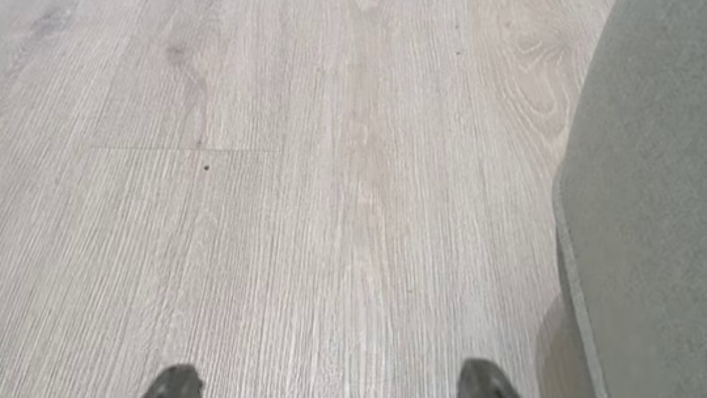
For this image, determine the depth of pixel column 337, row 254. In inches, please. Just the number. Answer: 21.1
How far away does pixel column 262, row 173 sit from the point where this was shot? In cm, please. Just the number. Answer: 60.4
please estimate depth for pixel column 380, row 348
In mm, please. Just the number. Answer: 470
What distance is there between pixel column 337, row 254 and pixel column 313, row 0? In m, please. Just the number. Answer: 0.415
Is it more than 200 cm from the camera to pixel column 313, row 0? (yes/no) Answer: no
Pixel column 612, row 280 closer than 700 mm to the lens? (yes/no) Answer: yes
